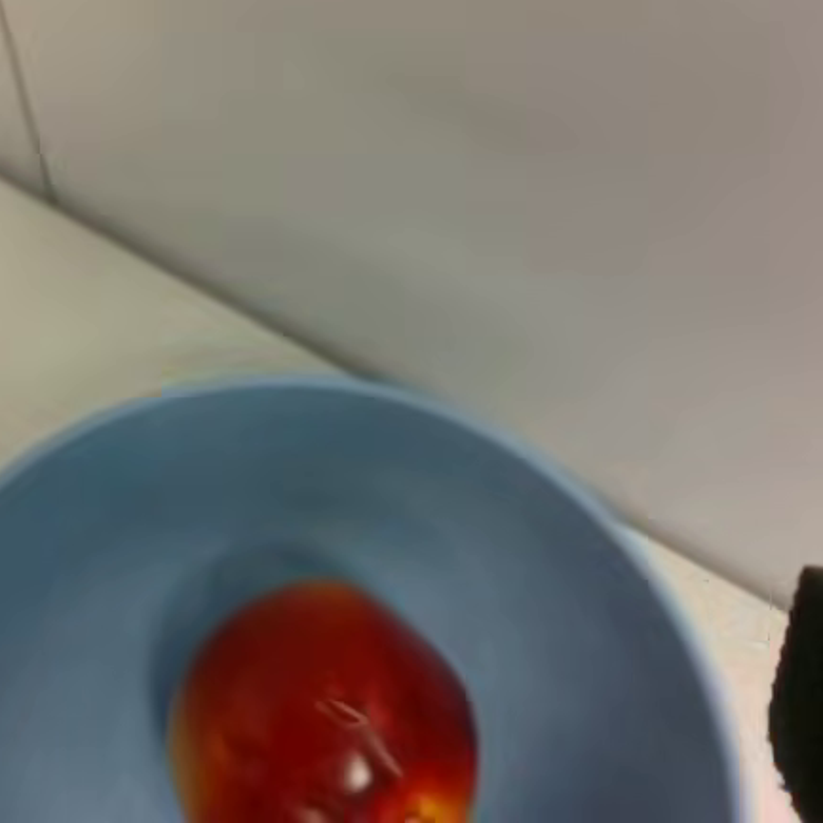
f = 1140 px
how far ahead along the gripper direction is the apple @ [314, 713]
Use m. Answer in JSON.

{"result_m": 0.116}

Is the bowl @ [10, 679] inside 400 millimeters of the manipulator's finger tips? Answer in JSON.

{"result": true}

